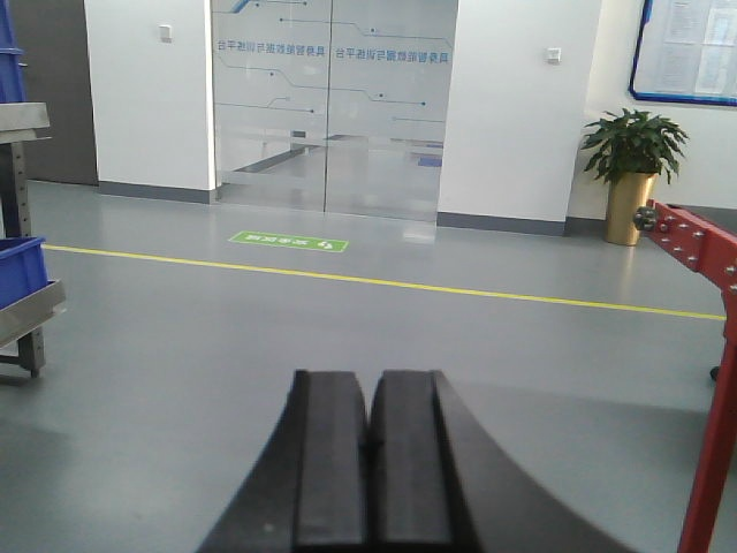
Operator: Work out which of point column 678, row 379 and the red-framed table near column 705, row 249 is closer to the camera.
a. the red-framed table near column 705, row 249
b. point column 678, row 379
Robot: a
